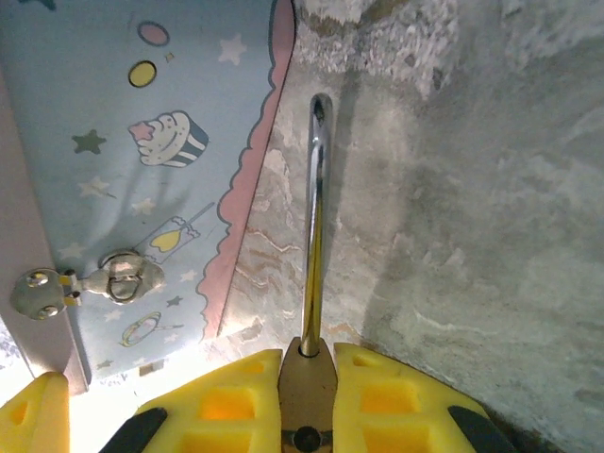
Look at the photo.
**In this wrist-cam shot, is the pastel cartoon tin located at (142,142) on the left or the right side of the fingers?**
left

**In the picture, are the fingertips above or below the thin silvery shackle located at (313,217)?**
below

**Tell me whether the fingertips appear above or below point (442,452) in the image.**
above

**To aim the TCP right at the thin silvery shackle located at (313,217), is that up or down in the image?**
up

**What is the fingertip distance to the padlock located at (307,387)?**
1.8 centimetres

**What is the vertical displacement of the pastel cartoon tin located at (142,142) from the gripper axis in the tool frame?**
up by 5.3 centimetres

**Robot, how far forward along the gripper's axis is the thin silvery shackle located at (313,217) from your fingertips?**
0.9 centimetres

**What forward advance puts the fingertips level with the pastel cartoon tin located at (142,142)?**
1.7 centimetres

